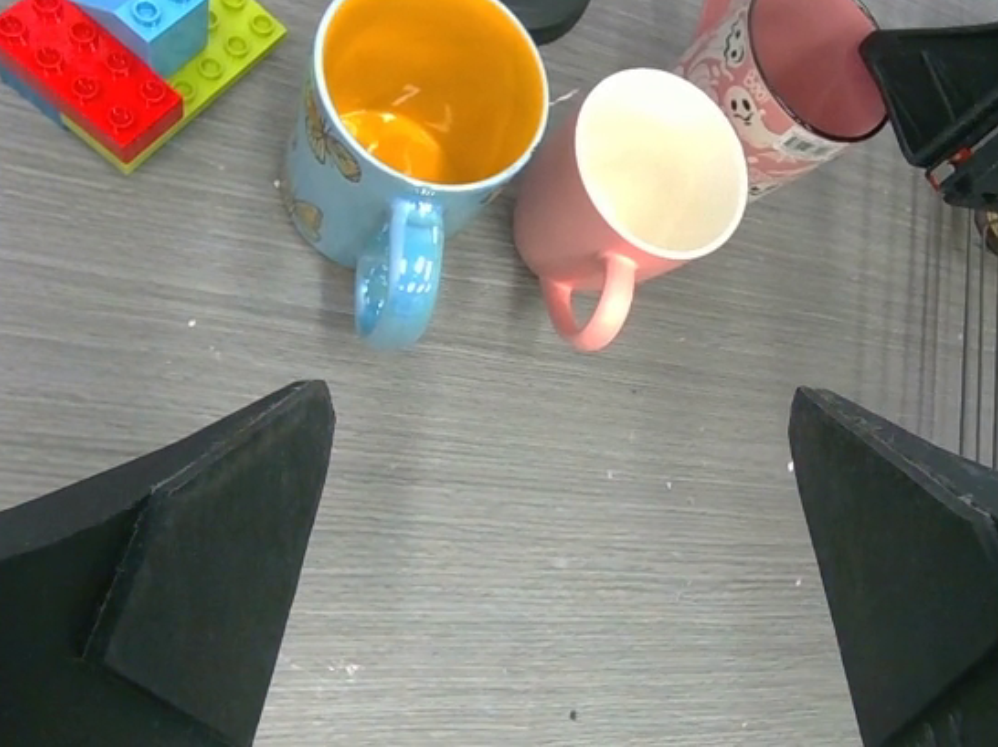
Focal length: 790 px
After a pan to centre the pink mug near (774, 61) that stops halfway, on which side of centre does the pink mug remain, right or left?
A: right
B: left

A

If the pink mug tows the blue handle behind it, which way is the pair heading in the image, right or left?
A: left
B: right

B

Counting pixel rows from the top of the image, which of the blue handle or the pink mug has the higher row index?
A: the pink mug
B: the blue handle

B

